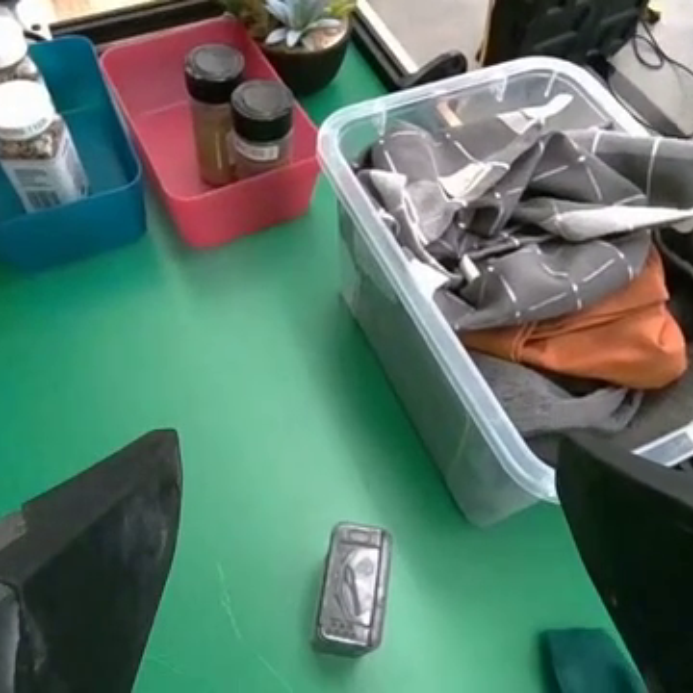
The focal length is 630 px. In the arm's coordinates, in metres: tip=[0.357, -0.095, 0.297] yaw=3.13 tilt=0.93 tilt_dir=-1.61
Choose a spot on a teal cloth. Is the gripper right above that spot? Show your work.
Teal cloth: pixel (584, 657)
Going straight down, the gripper lands at: (320, 643)
Offset right in the picture ~ 0.151 m
Offset up in the picture ~ 0.001 m
Picture right, in the arm's axes = (cos(yaw), sin(yaw)) = (cos(3.13), sin(3.13)) = (-1.000, 0.012)
Picture up, in the arm's axes = (-sin(yaw), cos(yaw)) = (-0.012, -1.000)
Move = offset right * picture right + offset up * picture up = 0.151 * (-1.000, 0.012) + 0.001 * (-0.012, -1.000) = (-0.151, 0.001) m
New position = tip + move = (0.357, -0.095) + (-0.151, 0.001) = (0.206, -0.094) m
Length of the move = sqrt((-0.151)**2 + 0.001**2) = 0.151 m
Lined up (within 0.02 m)? 0.151 >= 0.02, so no
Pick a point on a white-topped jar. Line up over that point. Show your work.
White-topped jar: pixel (35, 153)
Going straight down, the gripper lands at: (320, 643)
Offset right in the picture ~ -0.201 m
Offset up in the picture ~ 0.309 m
Picture right, in the arm's axes = (cos(yaw), sin(yaw)) = (cos(3.13), sin(3.13)) = (-1.000, 0.012)
Picture up, in the arm's axes = (-sin(yaw), cos(yaw)) = (-0.012, -1.000)
Move = offset right * picture right + offset up * picture up = -0.201 * (-1.000, 0.012) + 0.309 * (-0.012, -1.000) = (0.197, -0.311) m
New position = tip + move = (0.357, -0.095) + (0.197, -0.311) = (0.554, -0.406) m
Length of the move = sqrt(0.197**2 + (-0.311)**2) = 0.368 m
Lined up already (within 0.02 m)? 0.368 >= 0.02, so no
